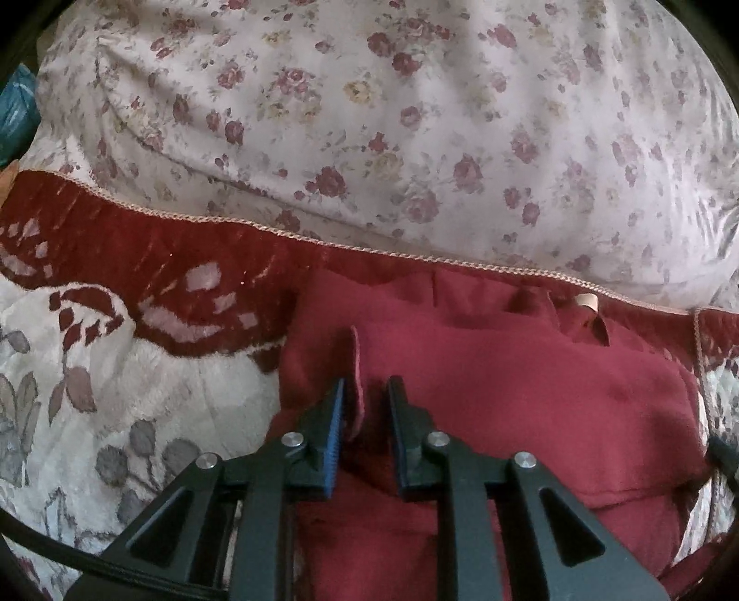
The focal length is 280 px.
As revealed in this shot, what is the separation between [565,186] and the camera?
0.635 ft

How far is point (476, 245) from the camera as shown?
236 millimetres

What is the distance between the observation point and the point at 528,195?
0.203m

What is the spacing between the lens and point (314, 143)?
0.195 meters

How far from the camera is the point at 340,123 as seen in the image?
186 mm

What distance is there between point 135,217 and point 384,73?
10.83 inches

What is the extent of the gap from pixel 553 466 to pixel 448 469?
0.080m

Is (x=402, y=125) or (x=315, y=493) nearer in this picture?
(x=315, y=493)

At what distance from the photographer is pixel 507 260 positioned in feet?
0.797

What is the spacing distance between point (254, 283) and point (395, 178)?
135 millimetres

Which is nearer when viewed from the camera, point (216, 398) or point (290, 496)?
point (290, 496)

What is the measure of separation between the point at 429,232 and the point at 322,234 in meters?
0.093

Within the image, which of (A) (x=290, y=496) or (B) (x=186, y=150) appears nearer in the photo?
(A) (x=290, y=496)

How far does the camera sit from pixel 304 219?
23.6cm

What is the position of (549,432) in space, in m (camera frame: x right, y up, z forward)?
(0.089, -0.059, 0.106)

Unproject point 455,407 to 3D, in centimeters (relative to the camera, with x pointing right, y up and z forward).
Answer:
(3.8, -4.2, 11.2)

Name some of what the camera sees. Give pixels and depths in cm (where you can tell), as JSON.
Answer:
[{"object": "floral pillow", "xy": [393, 139], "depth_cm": 19.1}, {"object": "red garment", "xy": [508, 398], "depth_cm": 11.6}, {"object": "blanket", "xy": [116, 370]}, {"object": "blank tan label", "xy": [585, 303], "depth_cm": 19.0}]

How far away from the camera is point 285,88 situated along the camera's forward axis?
17.3 cm
